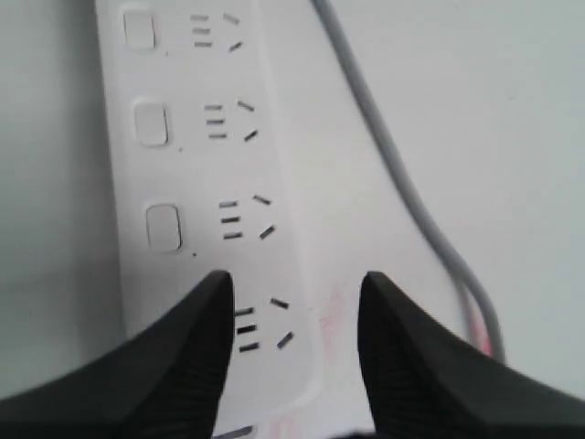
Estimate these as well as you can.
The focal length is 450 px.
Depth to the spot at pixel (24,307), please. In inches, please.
6.9 in
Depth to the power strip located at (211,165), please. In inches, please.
7.3 in
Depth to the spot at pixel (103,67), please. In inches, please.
7.1 in
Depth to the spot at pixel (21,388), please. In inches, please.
6.6 in
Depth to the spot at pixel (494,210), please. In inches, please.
10.7 in
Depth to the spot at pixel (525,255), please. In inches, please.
10.7 in
